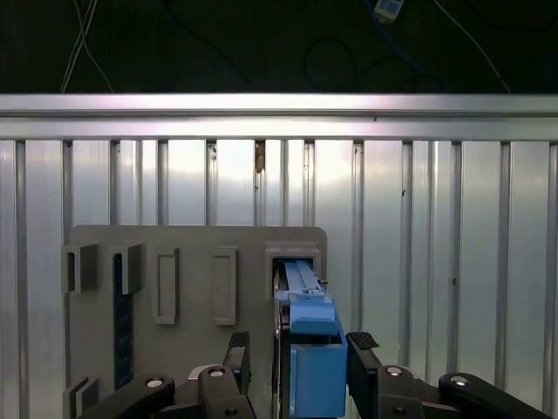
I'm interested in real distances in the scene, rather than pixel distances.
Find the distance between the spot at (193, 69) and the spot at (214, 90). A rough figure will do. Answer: 4 inches
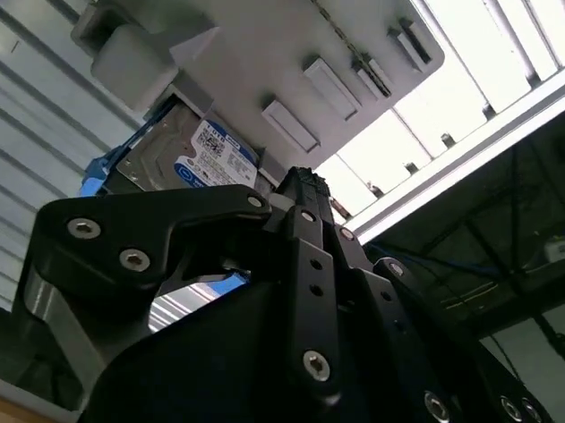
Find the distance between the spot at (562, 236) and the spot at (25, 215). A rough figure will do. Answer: 66 inches
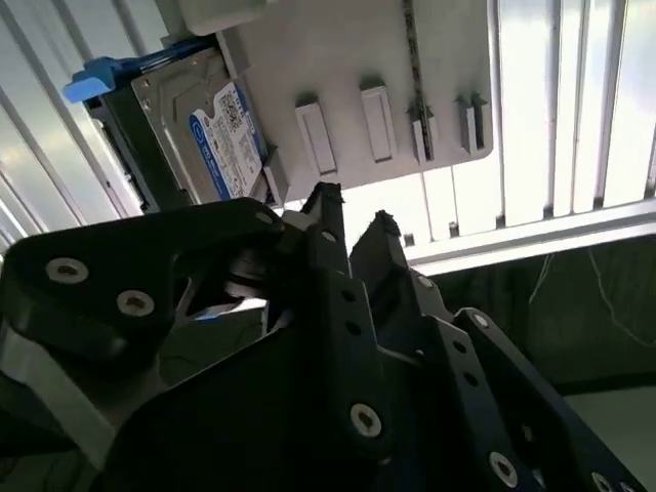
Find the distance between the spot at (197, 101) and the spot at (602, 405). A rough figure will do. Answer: 78 inches
